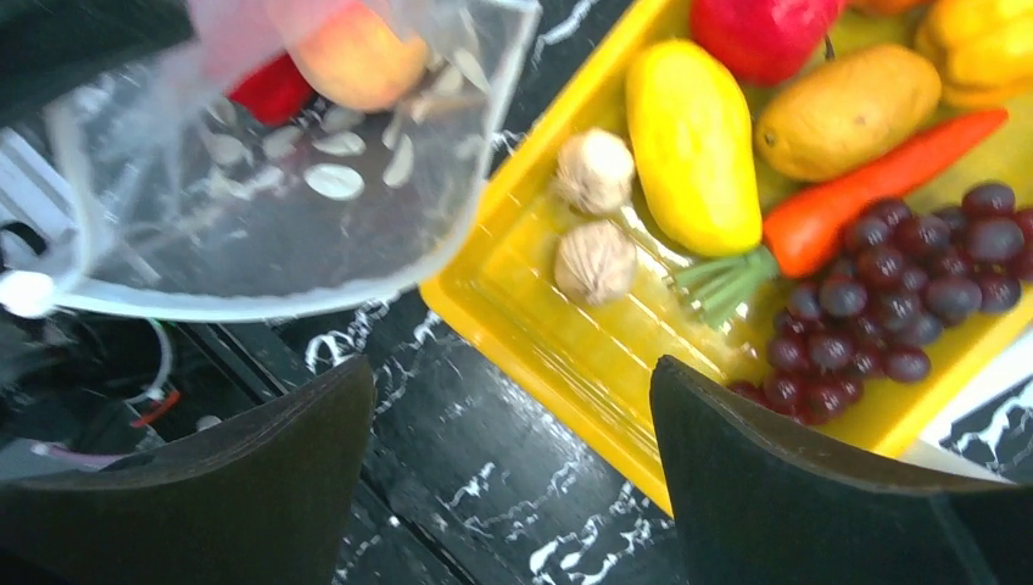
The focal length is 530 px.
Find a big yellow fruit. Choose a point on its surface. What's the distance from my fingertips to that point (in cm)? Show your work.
Where the fingertips would meet: pixel (489, 360), depth ~ 14.9 cm
Big yellow fruit: pixel (690, 133), depth ~ 27.2 cm
Ahead = object depth - fingertip depth = 27.2 - 14.9 = 12.3 cm
Right of the fingertips ~ 9.7 cm
Down from the fingertips ~ -10.3 cm
Straight-line distance = sqrt(ahead**2 + right**2 + down**2) = sqrt(12.3**2 + 9.7**2 + (-10.3)**2) = 18.7 cm
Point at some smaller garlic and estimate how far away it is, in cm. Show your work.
Location: (597, 252)
Edges: (595, 222), (595, 305)
Size in the image = 305 - 222 = 83 px
Real size ~ 4.7 cm
Distance = focal length * real size / size in the image = 530 * 4.7 / 83 = 30.0 cm
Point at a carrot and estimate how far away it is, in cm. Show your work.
Location: (805, 224)
Edges: (699, 305), (987, 110)
Size in the image = sqrt((987 - 699)**2 + (305 - 110)**2) = 348 px
Real size ~ 18.4 cm
Distance = focal length * real size / size in the image = 530 * 18.4 / 348 = 28.0 cm
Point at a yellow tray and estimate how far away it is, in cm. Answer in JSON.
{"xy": [575, 352], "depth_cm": 33.7}
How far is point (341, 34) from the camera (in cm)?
27.1
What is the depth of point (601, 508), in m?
0.342
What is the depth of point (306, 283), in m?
0.226
